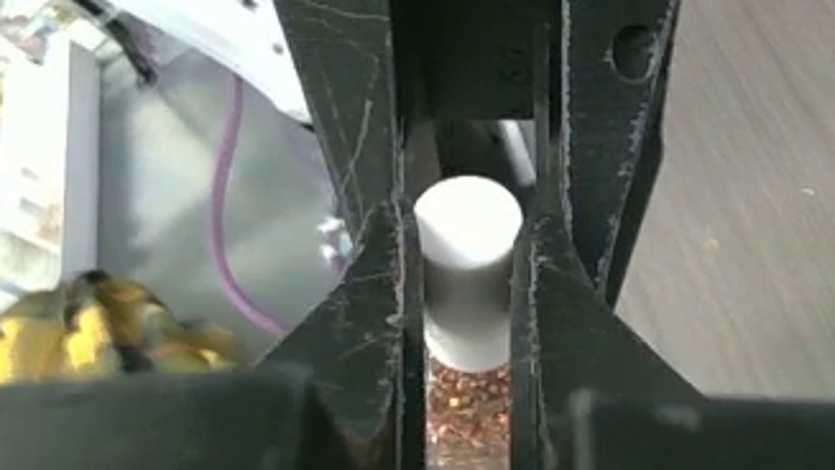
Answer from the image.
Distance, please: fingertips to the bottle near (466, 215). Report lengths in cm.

1.7 centimetres.

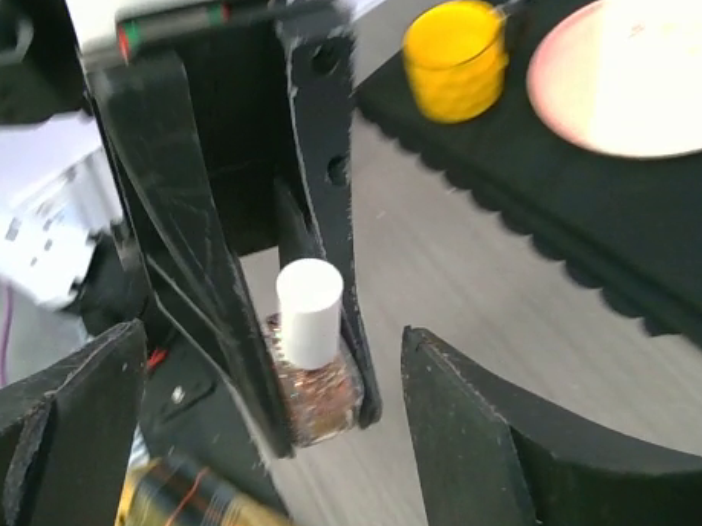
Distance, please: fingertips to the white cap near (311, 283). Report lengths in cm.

1.7 centimetres.

